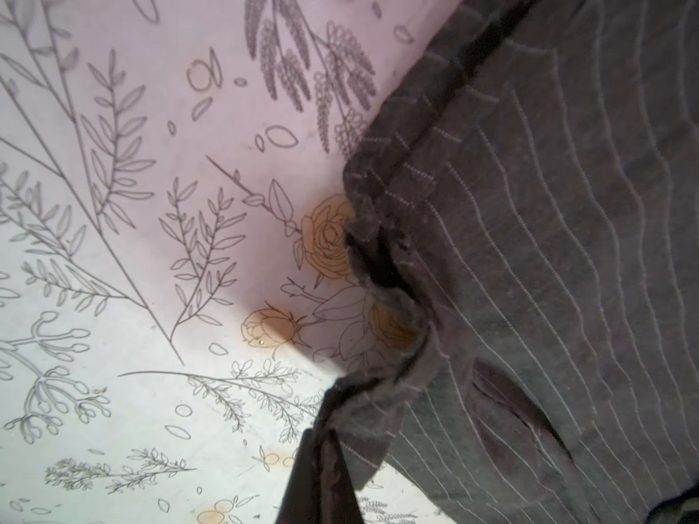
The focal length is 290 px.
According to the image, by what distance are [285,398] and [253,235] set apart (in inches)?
2.56

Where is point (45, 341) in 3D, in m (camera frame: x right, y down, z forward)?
(-0.095, 0.023, 0.081)

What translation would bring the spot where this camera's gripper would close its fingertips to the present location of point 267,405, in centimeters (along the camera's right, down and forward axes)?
(-2.3, -0.1, 2.2)

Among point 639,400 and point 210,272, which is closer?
point 210,272

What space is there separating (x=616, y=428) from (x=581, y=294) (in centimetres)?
11.0

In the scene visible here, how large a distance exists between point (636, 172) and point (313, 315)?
0.354ft

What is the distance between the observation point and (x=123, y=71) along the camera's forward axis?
0.07 metres

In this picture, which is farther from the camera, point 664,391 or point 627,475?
point 627,475

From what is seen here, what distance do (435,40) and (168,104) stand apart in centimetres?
7.0

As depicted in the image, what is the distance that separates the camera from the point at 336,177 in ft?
0.29

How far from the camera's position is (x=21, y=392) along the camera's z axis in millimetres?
84

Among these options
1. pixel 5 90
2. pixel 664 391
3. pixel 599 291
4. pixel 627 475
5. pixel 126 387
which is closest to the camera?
pixel 5 90

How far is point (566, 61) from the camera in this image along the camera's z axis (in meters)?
0.08

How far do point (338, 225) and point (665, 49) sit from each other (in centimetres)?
9.4

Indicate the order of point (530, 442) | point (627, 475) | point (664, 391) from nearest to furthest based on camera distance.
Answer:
point (530, 442)
point (664, 391)
point (627, 475)

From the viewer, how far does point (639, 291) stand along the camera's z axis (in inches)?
4.86

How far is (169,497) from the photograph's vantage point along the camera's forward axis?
4.65 inches

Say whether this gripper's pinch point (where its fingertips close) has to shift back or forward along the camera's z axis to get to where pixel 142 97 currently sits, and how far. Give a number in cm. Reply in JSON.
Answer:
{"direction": "back", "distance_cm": 2.4}

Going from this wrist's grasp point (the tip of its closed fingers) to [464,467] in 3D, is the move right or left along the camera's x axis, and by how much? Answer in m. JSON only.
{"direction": "right", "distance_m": 0.064}

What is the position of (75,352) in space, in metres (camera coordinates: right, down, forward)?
(-0.088, 0.027, 0.084)

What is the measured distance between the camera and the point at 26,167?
0.214 feet

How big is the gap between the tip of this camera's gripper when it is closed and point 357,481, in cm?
4.2

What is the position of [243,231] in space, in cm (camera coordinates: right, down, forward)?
(-3.3, -0.8, 8.6)

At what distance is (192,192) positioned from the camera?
0.256ft

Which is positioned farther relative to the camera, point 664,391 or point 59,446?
point 664,391

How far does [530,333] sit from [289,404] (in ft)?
0.32

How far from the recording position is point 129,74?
0.214ft
